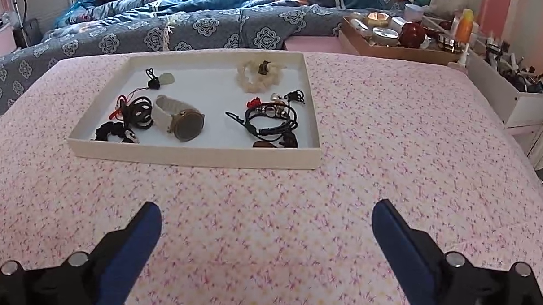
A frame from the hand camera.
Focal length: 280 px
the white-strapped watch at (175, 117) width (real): 42 mm
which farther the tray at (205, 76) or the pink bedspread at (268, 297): the tray
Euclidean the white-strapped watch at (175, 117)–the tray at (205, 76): 168 mm
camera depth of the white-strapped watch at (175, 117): 324 mm
